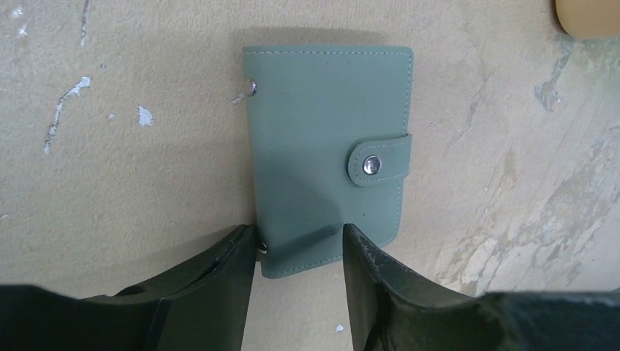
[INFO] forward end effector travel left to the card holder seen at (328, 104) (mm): 31
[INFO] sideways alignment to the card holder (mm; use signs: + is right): 14
